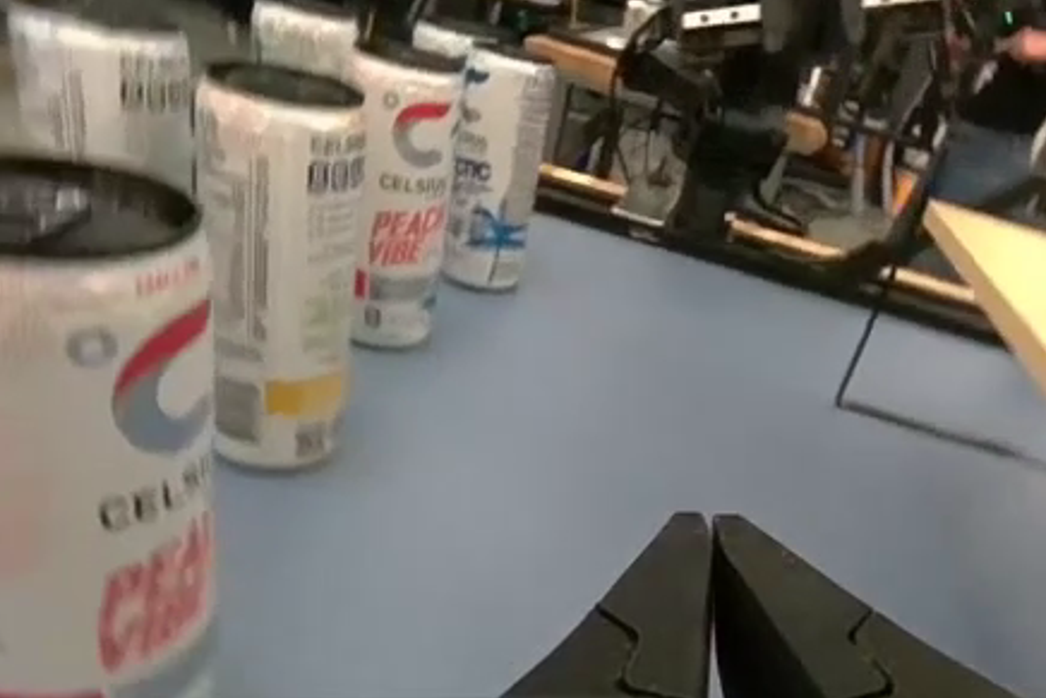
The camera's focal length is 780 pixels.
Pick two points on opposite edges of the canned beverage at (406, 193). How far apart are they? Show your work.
Real span ≈ 17.1 cm
Endpoints: (406, 44), (406, 346)
Apparent span = 346 - 44 = 302 px
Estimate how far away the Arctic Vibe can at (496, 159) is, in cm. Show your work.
Real span ≈ 16.4 cm
Endpoints: (476, 285), (515, 49)
Apparent span = √((515 - 476)² + (285 - 49)²) = 239 px
Depth = focal length × real span / apparent span = 780 × 16.4 / 239 = 53.5 cm
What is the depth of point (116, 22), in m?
0.31
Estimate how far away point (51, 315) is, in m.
0.15
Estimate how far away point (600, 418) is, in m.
0.48
